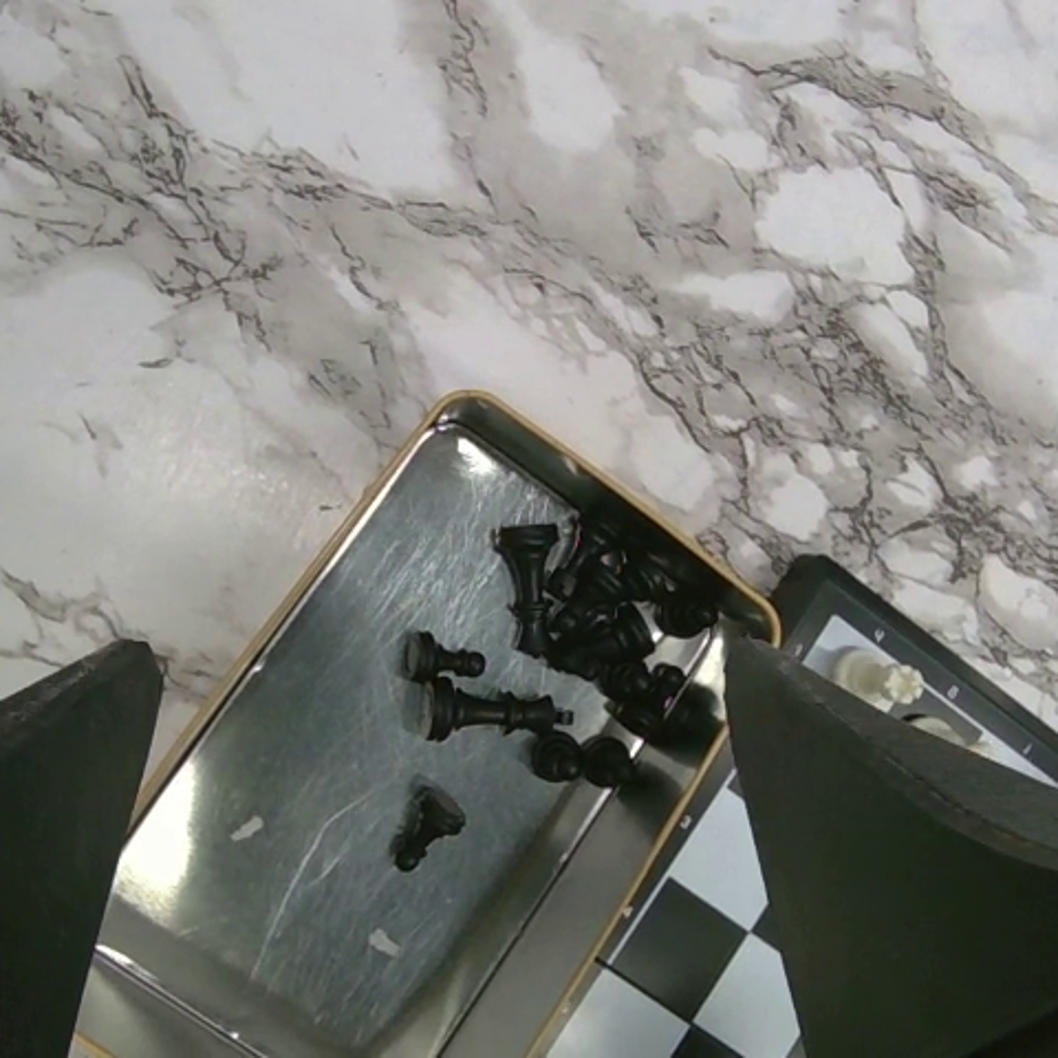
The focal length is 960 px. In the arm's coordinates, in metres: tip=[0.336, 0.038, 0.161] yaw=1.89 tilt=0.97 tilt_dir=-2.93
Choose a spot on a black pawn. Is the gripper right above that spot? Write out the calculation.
Black pawn: at (433, 810)
Going straight down, the gripper lands at: (378, 646)
Offset right in the image ≈ 0.016 m
Offset up in the image ≈ -0.047 m
Image right, in the arm's axes = (cos(yaw), sin(yaw)) = (cos(1.89), sin(1.89)) = (-0.314, 0.949)
Image up, in the arm's axes = (-sin(yaw), cos(yaw)) = (-0.949, -0.314)
Move = offset right · image right + offset up · image up = 0.016 · (-0.314, 0.949) + (-0.047) · (-0.949, -0.314) = (0.040, 0.030) m
New position = tip + move = (0.336, 0.038) + (0.040, 0.030) = (0.376, 0.068) m
Distance to move = √(0.040² + 0.030²) = 0.050 m
Lined up (within 0.02 m)? 0.050 ≥ 0.02, so no
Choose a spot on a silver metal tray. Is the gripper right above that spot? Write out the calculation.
Silver metal tray: at (292, 946)
Going straight down, the gripper lands at: (378, 646)
Offset right in the image ≈ -0.024 m
Offset up in the image ≈ -0.088 m
Image right, in the arm's axes = (cos(yaw), sin(yaw)) = (cos(1.89), sin(1.89)) = (-0.314, 0.949)
Image up, in the arm's axes = (-sin(yaw), cos(yaw)) = (-0.949, -0.314)
Move = offset right · image right + offset up · image up = -0.024 · (-0.314, 0.949) + (-0.088) · (-0.949, -0.314) = (0.091, 0.005) m
New position = tip + move = (0.336, 0.038) + (0.091, 0.005) = (0.427, 0.043) m
Distance to move = √(0.091² + 0.005²) = 0.091 m
Lined up (within 0.02 m)? 0.091 ≥ 0.02, so no
